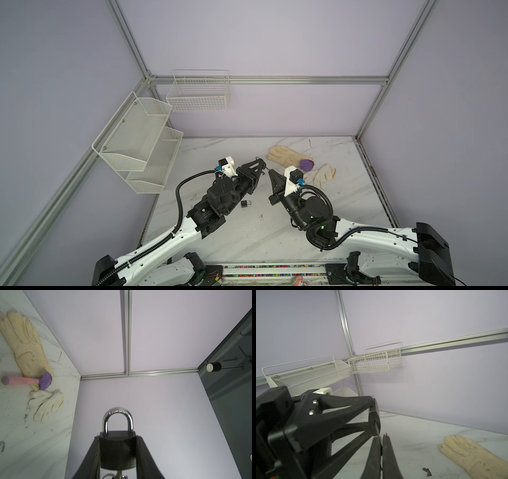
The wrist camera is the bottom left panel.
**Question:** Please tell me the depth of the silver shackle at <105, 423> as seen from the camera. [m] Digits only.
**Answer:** 0.095

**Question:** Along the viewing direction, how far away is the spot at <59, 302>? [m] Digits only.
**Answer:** 0.420

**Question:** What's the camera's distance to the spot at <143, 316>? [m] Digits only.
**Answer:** 0.490

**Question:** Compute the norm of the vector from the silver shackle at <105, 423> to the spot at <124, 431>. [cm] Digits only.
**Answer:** 2.0

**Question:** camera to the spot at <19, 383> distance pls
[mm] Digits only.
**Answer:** 309

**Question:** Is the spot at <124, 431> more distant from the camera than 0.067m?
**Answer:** yes

